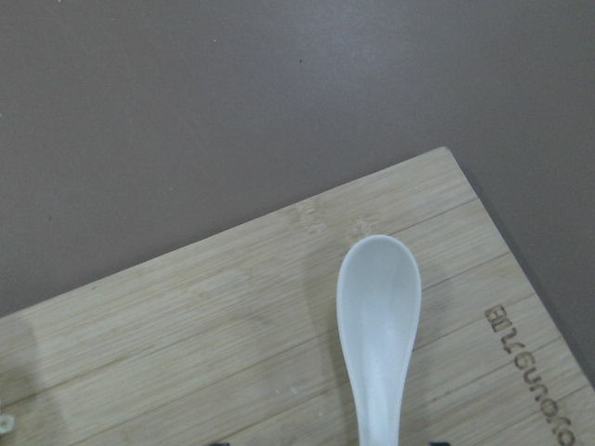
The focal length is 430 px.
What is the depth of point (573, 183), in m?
0.242
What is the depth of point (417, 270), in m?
0.189
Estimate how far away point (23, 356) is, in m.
0.186
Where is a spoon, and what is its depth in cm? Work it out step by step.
Pixel: (378, 287)
Edges: (340, 340), (414, 340)
Apparent size = 414 - 340 = 74 px
True size ~ 3.1 cm
Distance = focal length * true size / apparent size = 430 * 3.1 / 74 = 18.0 cm
